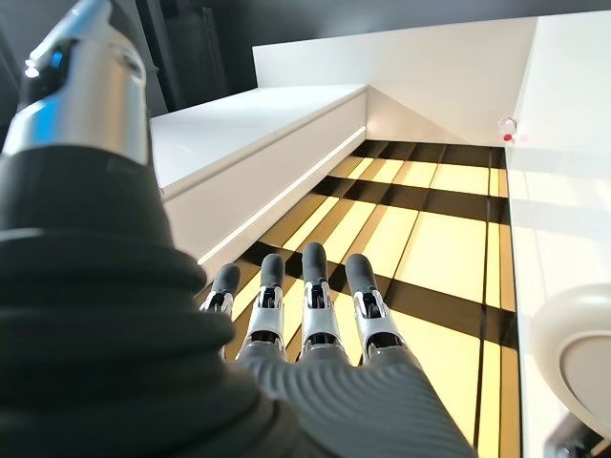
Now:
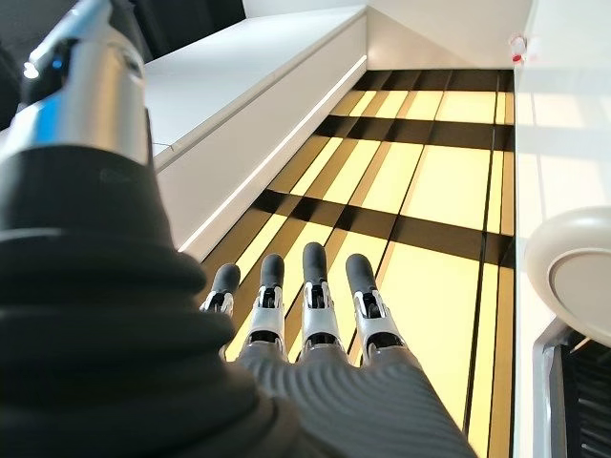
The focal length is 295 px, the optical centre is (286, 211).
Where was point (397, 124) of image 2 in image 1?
[393, 189]
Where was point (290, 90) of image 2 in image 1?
[290, 148]
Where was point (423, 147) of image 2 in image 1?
[418, 213]
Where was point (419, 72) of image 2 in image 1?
[414, 144]
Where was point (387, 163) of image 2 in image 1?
[381, 226]
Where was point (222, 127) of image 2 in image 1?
[218, 175]
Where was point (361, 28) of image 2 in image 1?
[361, 102]
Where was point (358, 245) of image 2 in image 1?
[349, 310]
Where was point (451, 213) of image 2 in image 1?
[448, 282]
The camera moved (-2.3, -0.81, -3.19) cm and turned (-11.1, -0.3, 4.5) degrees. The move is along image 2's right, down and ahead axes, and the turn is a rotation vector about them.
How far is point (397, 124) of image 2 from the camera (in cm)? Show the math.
Same point in image 1: (393, 189)
Lens distortion: small
Without the rotation = (393, 189) rotated by (11.1, 0.3, -4.5) degrees = (394, 121)
Disparity in x = 394 - 397 = -3 px, too small to triangulate
Depth by eye ~ 132.4 cm
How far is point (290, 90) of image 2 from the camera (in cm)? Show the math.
Same point in image 1: (290, 148)
Lens distortion: small
Without the rotation = (290, 148) rotated by (11.1, 0.3, -4.5) degrees = (284, 85)
Disparity in x = 284 - 290 = -6 px, too small to triangulate
Depth by eye ~ 111.6 cm
